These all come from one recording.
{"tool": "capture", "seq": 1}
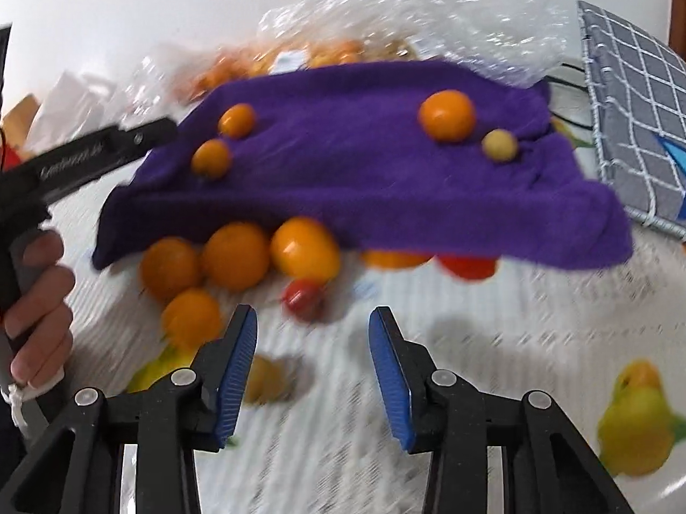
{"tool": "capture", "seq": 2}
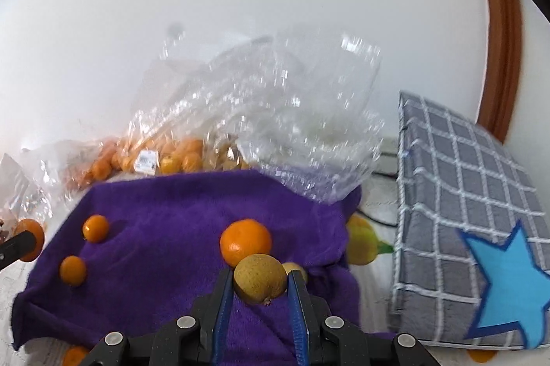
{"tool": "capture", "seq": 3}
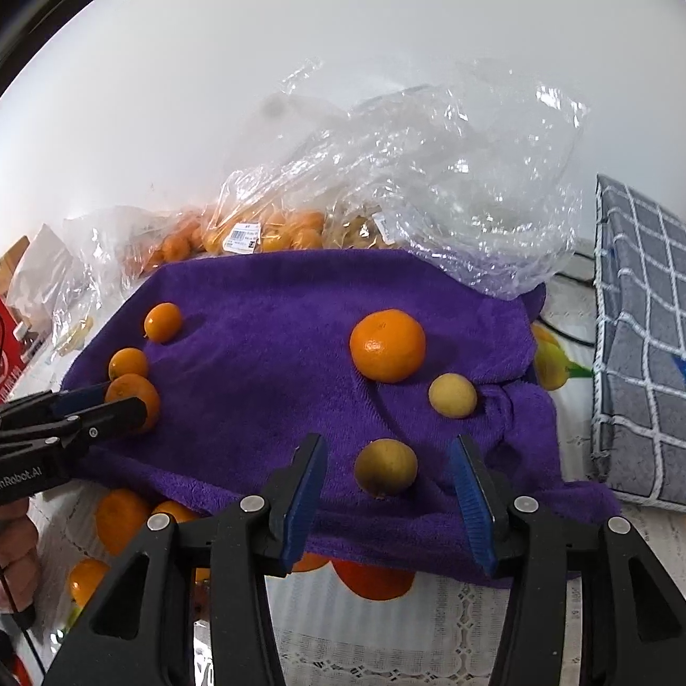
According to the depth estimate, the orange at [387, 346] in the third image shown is 17cm from the camera.
